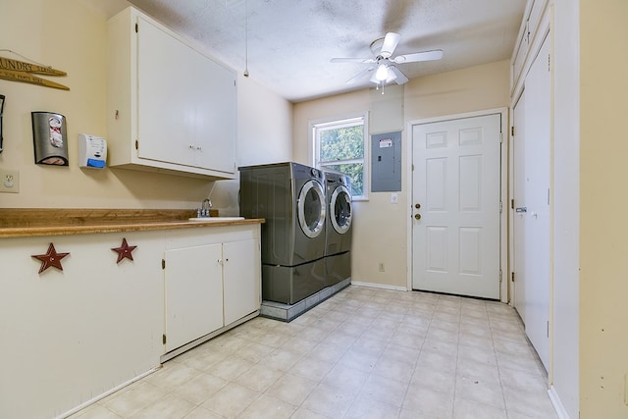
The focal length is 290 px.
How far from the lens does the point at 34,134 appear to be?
1683 mm

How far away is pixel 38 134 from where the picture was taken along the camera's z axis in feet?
5.54

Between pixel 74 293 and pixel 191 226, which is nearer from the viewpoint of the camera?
pixel 74 293

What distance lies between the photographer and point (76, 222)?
6.03 ft

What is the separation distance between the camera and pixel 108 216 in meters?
2.01

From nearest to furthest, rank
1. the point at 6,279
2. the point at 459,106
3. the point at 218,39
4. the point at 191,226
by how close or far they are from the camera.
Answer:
the point at 6,279
the point at 191,226
the point at 218,39
the point at 459,106

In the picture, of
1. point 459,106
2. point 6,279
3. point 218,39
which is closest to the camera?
point 6,279

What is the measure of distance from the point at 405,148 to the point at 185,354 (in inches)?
121

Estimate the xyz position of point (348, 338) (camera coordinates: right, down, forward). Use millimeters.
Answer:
(272, 1005, 2268)

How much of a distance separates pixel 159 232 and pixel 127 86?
984mm

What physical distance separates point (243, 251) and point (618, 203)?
2.29m

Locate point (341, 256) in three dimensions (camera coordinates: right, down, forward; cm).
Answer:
(35, 58, 359)

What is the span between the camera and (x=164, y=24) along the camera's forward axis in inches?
94.9

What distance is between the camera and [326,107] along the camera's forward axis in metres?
4.05

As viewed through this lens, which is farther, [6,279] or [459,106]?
[459,106]

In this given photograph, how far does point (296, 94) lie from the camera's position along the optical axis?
12.9 feet

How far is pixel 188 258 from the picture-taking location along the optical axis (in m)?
2.00

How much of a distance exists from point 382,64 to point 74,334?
2.99 metres

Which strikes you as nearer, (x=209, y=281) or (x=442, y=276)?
(x=209, y=281)

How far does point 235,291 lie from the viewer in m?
2.39

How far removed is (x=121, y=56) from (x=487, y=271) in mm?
3791

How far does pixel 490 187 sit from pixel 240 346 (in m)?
2.91

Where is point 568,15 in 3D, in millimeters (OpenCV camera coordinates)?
(1151, -879, 1312)
